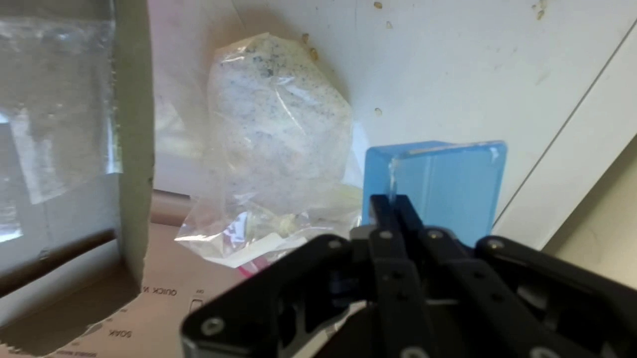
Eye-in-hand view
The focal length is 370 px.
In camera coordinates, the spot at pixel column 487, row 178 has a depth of 7 in.
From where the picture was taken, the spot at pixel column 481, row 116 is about 15 in away.
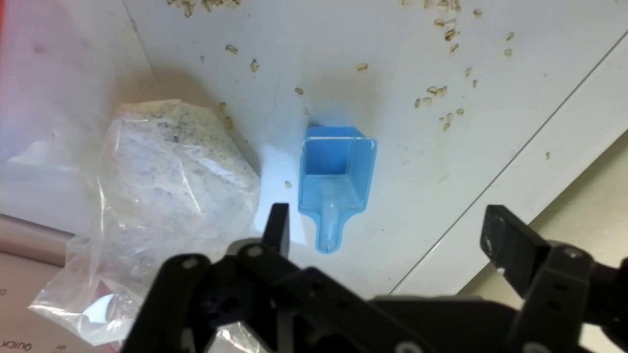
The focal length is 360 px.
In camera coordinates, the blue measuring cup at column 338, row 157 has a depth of 13 in.
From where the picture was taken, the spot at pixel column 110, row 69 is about 11 in away.
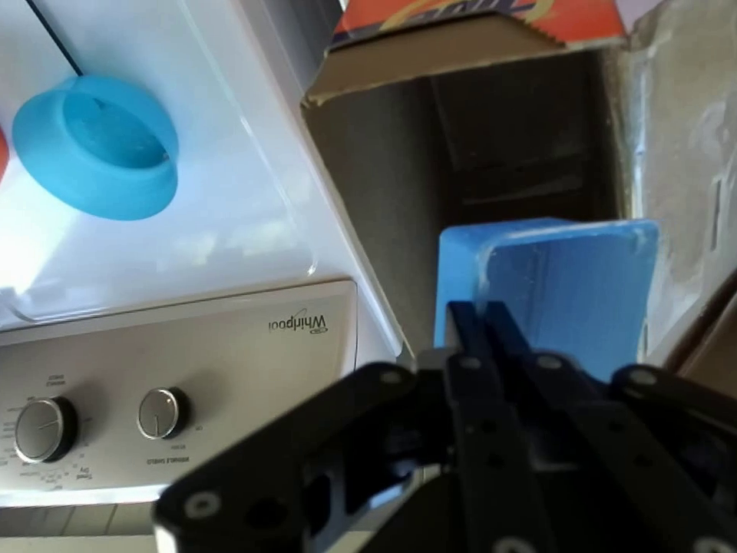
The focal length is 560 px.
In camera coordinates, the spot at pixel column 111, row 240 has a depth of 22 in.
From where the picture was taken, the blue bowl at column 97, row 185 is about 19 in away.
